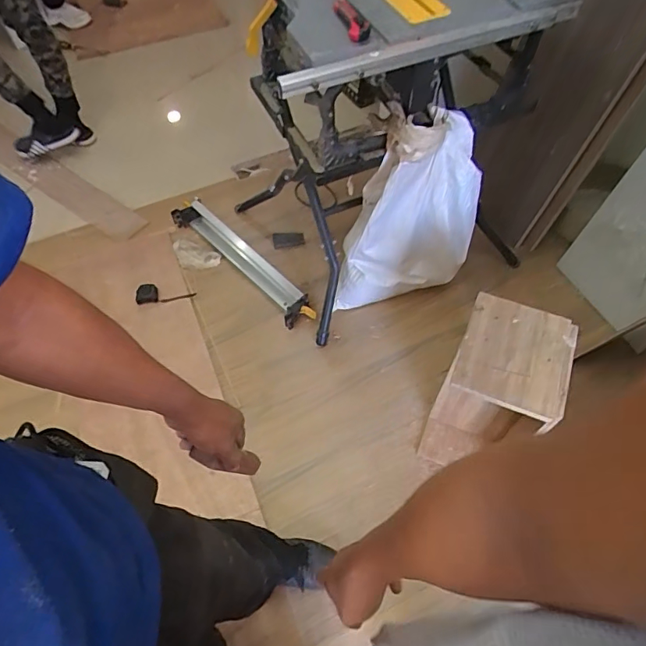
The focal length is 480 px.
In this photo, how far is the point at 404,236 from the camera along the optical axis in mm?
1267

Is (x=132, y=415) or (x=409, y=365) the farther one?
(x=409, y=365)

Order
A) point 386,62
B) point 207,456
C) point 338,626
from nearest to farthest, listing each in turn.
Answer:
point 207,456, point 386,62, point 338,626

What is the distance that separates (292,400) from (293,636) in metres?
0.596

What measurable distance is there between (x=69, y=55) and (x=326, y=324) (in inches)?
80.16

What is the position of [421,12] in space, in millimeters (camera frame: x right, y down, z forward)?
(191, -600, 934)

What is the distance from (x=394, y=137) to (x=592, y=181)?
788mm

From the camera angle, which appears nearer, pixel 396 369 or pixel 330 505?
pixel 330 505

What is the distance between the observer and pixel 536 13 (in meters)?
0.907

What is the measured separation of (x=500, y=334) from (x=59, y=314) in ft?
2.812

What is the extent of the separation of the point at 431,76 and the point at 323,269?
0.780 m

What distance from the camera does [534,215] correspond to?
164.0cm

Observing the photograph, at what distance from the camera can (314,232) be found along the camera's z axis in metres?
1.769

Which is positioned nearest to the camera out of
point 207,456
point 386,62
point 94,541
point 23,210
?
point 23,210

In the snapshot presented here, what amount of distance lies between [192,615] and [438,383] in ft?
3.525

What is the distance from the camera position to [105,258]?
1680mm

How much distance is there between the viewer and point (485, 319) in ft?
3.397

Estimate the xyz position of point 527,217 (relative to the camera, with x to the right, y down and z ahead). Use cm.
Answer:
(70.4, -36.4, 166.4)

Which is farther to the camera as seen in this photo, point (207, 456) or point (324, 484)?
point (324, 484)

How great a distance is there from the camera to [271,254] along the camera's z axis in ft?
5.715

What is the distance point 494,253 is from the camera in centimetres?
161.9

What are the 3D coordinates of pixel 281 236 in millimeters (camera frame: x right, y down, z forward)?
(-150, -311, 1743)

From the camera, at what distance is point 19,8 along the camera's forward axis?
1633 mm
